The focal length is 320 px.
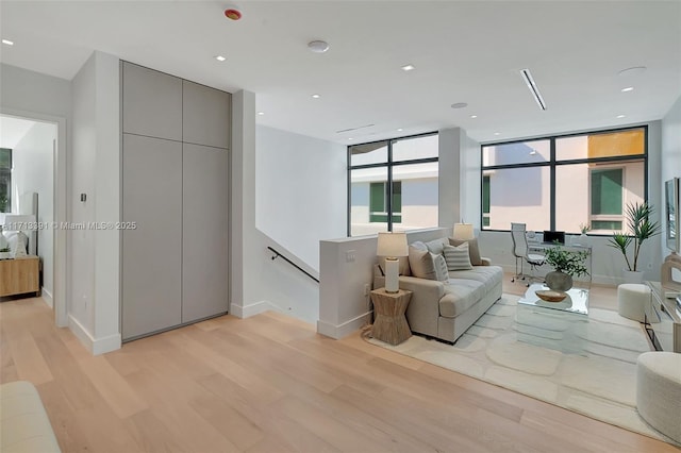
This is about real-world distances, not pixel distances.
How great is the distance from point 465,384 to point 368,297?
1528 millimetres

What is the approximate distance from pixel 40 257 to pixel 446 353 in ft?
20.9

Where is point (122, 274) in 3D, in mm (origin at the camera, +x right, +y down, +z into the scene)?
(-2272, 505, 3369)

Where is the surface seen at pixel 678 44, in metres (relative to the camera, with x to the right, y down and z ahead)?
(3.08, -1.66, 2.94)

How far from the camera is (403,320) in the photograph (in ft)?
11.3

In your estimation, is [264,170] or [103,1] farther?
[264,170]

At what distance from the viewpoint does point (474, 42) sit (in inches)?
117

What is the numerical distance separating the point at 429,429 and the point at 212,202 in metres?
3.42

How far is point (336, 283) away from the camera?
11.4ft

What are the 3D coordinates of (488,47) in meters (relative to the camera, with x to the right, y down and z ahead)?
(1.41, -1.71, 3.07)

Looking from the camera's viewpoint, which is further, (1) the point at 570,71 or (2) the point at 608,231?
(2) the point at 608,231

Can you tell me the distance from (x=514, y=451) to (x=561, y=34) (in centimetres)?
328

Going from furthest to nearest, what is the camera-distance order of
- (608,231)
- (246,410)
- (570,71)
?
(608,231), (570,71), (246,410)

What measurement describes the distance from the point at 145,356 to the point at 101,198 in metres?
1.60

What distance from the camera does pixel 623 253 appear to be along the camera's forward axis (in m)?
5.84

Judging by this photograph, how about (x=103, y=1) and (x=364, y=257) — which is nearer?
(x=103, y=1)

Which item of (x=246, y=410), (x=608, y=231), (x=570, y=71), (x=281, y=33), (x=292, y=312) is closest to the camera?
(x=246, y=410)

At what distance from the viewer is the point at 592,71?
359 cm

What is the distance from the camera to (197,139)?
3947mm

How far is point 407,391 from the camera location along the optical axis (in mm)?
2500

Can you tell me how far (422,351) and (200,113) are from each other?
3.74m

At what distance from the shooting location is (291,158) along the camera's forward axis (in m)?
6.80

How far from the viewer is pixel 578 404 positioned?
2.33 metres
